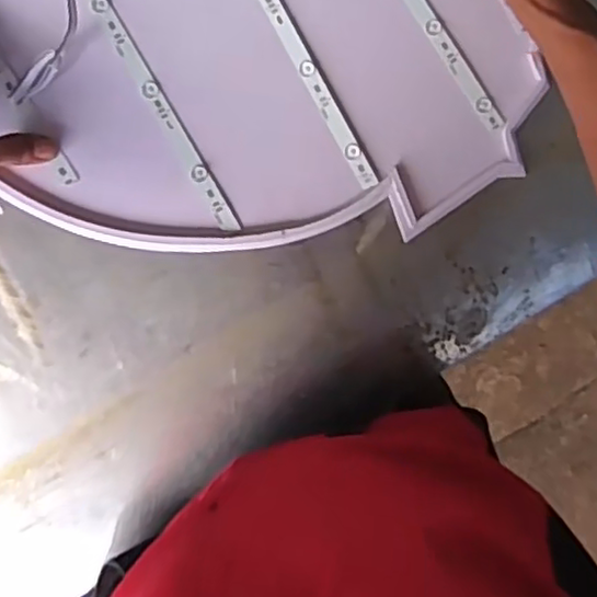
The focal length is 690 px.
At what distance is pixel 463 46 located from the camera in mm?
536

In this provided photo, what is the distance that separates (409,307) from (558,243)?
139 millimetres

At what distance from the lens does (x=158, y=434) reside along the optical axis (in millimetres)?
603

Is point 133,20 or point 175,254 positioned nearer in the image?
point 133,20

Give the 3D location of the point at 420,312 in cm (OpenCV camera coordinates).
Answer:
(10.3, 0.8, 59.5)

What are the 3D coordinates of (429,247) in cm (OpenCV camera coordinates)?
(11.2, -4.6, 58.7)

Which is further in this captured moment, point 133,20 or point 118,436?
point 118,436

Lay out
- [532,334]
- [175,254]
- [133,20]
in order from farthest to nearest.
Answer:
[532,334] → [175,254] → [133,20]

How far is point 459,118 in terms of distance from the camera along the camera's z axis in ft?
1.814

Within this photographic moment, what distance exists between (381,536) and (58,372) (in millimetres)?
333

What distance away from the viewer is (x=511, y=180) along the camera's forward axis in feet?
1.886

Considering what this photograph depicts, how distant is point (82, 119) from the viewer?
0.544m

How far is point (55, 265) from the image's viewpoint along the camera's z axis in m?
0.571

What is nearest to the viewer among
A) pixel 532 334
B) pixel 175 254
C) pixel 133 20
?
pixel 133 20

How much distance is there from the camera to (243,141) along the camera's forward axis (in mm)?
552

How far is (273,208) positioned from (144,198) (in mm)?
102

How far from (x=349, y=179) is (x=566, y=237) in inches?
7.66

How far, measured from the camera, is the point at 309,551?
372 mm

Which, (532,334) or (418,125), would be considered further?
(532,334)

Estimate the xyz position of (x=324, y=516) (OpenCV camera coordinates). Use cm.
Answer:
(1.5, 10.5, 39.0)

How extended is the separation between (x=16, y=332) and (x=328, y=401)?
0.254 m

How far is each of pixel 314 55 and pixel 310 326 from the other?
22.3 cm

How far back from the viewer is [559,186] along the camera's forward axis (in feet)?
1.887
